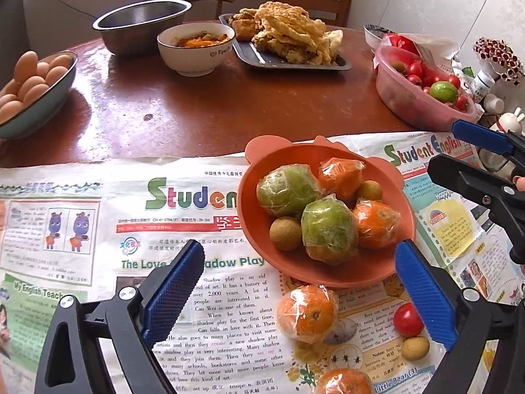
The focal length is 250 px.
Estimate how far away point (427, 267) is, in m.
0.087
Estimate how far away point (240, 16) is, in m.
0.422
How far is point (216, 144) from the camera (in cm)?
24.3
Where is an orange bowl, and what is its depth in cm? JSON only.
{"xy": [266, 152], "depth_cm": 21.3}
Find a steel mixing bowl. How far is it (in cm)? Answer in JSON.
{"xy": [129, 30], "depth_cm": 25.3}
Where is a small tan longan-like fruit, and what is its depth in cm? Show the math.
Position in the image: (286, 236)
Edges: (285, 216), (285, 250)
Span in pixels = 250 - 216 = 34 px
Real span ≈ 2.5 cm
Depth = focal length · real span / span in pixels = 250 · 2.5 / 34 = 18.4 cm
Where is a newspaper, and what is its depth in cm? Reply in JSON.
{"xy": [94, 247], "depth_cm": 14.2}
